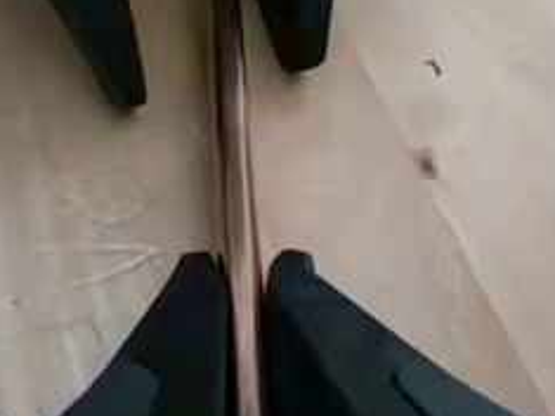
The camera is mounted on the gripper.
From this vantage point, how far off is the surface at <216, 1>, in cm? ~10.3 cm
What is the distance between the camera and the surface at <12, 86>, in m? ~0.096 m
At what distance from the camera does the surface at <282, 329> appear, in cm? ~8.5 cm
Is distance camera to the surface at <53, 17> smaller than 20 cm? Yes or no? Yes
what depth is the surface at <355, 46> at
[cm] ~10.5 cm
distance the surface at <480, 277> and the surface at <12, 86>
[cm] ~6.3 cm
